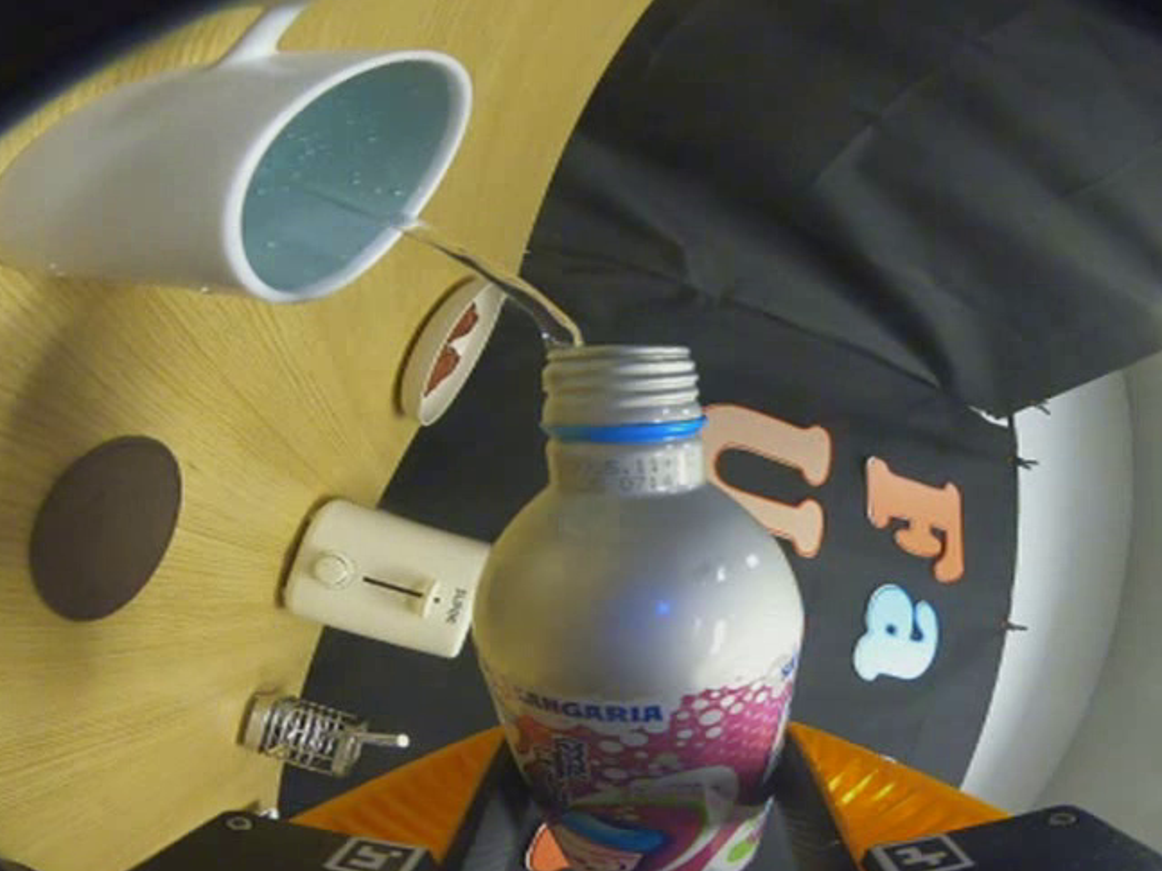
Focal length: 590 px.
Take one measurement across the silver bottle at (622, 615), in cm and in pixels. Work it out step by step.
Real size ≈ 6.0 cm
Endpoints: (480, 593), (799, 644)
Size in pixels = √((799 - 480)² + (644 - 593)²) = 323 px
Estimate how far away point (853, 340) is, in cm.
96.7
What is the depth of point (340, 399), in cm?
41.9
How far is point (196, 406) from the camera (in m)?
0.227
